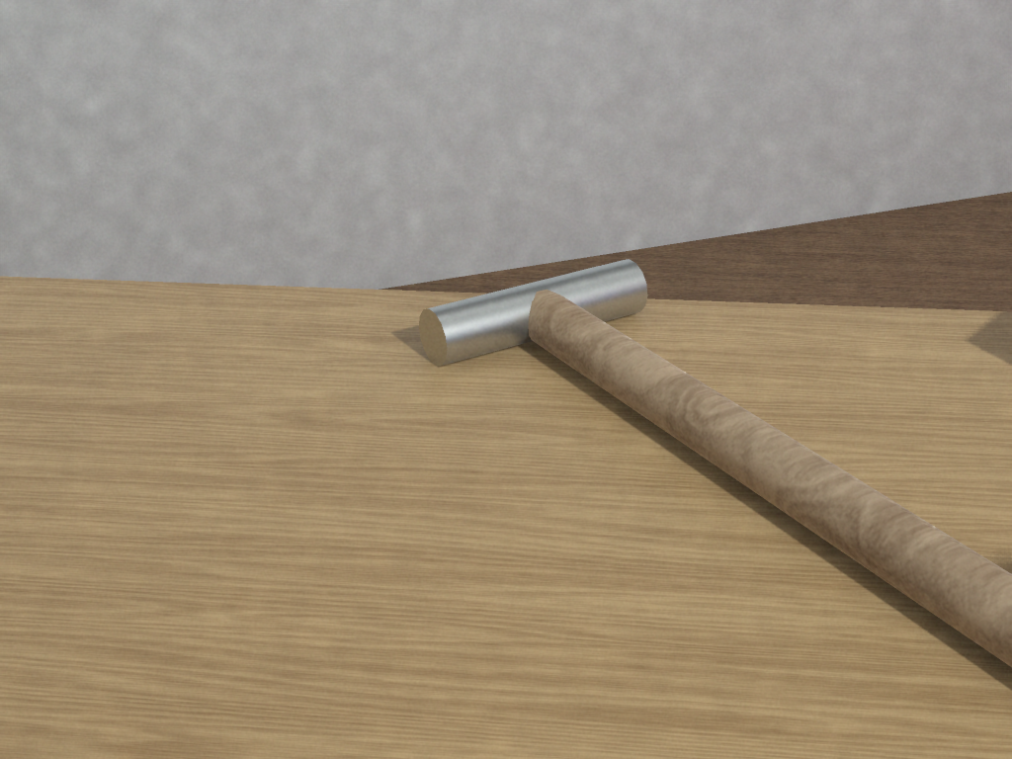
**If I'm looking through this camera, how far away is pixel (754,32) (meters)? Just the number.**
3.08

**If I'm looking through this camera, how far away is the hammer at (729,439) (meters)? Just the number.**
0.57

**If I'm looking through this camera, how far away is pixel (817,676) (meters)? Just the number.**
0.47

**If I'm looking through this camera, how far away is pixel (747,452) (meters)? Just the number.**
0.56

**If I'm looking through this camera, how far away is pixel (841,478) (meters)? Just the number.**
0.53

